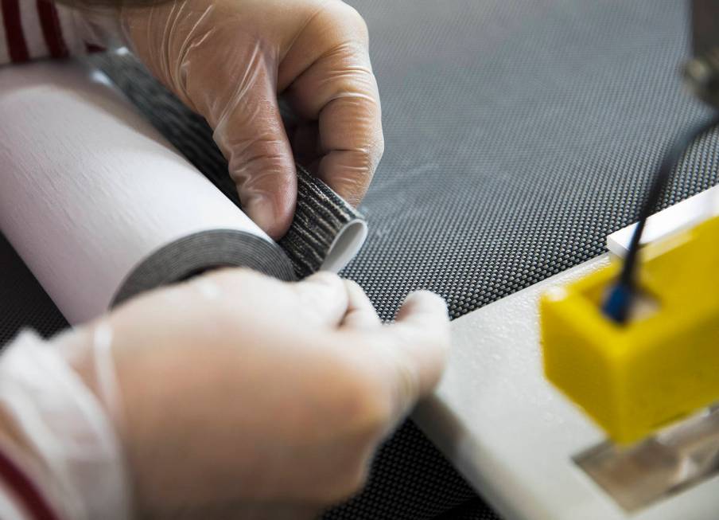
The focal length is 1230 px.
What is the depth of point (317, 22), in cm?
56.7
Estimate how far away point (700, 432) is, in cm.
44.3
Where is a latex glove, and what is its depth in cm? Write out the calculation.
Position in the image: (258, 391)
Edge pixels: (109, 407), (443, 362)
Size in pixels = √((443 - 109)² + (407 - 362)²) = 337 px
Real size ≈ 11.5 cm
Distance = focal length × real size / size in pixels = 1230 × 11.5 / 337 = 42.0 cm
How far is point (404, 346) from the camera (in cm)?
44.2
